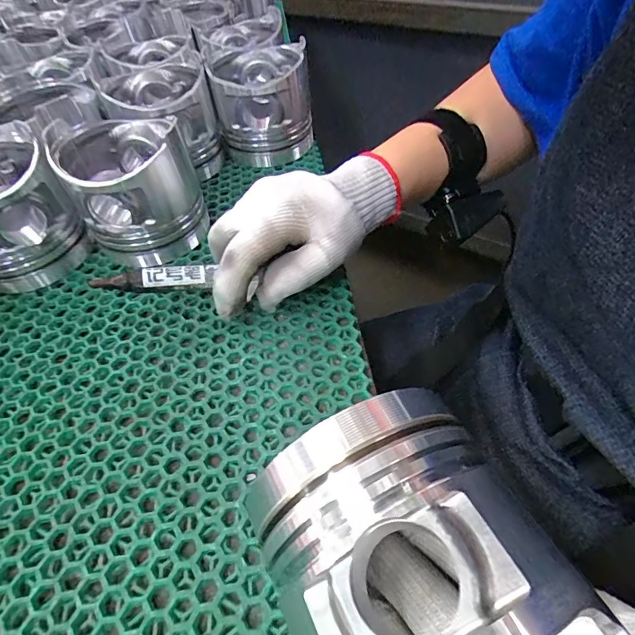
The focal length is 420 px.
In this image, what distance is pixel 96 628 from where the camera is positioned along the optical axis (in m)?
0.180

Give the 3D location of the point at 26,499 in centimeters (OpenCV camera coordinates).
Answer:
(-15.2, 9.5, 21.9)

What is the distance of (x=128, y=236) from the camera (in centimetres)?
30.2

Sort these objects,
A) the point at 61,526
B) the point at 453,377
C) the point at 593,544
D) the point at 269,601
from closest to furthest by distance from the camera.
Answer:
1. the point at 269,601
2. the point at 61,526
3. the point at 593,544
4. the point at 453,377

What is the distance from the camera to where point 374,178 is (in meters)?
0.299

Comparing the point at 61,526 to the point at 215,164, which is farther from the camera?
the point at 215,164

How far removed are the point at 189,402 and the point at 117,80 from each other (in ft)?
1.008

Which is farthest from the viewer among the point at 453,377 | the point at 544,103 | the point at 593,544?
the point at 453,377

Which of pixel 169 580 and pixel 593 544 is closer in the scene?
pixel 169 580

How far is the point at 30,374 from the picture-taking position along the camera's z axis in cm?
26.9

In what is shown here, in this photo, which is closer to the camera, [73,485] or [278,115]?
[73,485]

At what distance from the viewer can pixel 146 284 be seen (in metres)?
0.257

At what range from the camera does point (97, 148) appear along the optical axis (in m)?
0.322

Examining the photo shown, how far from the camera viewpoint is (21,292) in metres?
0.315

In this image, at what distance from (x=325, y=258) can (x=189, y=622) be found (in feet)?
0.655

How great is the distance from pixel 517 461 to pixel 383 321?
0.813 feet

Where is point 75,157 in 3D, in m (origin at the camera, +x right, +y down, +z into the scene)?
(-0.177, -0.117, 0.307)

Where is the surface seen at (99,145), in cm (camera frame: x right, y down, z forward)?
(-16.7, -13.2, 32.2)

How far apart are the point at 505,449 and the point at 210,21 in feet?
1.758

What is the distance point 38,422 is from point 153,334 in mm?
82

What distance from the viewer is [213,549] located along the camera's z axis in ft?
0.652

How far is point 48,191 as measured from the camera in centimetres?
29.5

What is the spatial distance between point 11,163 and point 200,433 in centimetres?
26.1
